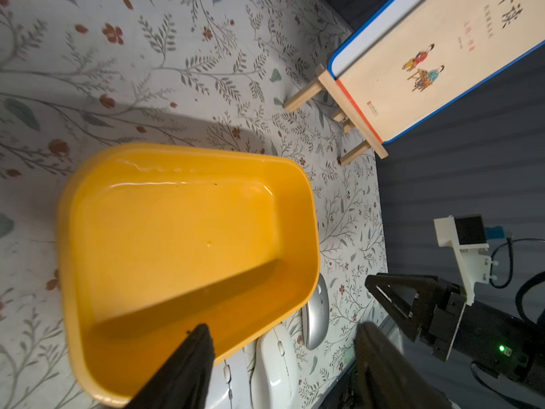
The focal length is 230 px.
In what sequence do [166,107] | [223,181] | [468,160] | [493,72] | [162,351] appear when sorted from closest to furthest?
[162,351]
[166,107]
[223,181]
[493,72]
[468,160]

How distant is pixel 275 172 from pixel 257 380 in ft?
0.78

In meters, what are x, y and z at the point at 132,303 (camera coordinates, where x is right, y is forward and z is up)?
(-0.118, 0.199, -0.079)

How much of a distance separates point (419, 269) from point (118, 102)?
0.72 meters

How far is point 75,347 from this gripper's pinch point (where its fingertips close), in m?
0.12

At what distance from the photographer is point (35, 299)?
16.5cm

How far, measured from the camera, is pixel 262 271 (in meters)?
0.30

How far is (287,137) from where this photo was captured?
36.9 centimetres

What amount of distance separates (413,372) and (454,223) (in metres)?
0.25

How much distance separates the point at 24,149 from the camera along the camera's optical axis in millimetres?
167

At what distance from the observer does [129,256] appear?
0.656ft

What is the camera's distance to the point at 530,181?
0.46 m

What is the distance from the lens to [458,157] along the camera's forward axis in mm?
536

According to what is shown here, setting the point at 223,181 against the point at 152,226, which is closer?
the point at 152,226

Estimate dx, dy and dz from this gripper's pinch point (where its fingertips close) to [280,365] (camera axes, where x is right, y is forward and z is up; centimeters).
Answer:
(0.6, 18.3, -13.3)

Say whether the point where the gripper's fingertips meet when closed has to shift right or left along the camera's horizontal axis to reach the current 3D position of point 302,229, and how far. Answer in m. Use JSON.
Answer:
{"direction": "right", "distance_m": 0.036}

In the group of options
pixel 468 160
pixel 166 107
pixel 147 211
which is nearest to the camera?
pixel 147 211

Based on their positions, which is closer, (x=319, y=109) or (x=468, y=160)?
(x=319, y=109)

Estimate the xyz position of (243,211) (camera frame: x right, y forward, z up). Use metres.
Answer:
(-0.036, 0.290, -0.008)

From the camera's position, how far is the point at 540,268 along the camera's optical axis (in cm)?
45.2

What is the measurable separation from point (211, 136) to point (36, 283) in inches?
7.43

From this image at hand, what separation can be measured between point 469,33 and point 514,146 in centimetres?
33.6

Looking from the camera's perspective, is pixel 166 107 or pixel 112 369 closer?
pixel 112 369

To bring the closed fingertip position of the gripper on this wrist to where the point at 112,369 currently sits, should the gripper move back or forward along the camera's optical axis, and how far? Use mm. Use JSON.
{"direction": "forward", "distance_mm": 59}

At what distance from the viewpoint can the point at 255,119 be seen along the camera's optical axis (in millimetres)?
323

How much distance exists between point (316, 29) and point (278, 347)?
0.54 metres

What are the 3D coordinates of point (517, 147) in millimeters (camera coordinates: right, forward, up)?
(521, 466, 113)
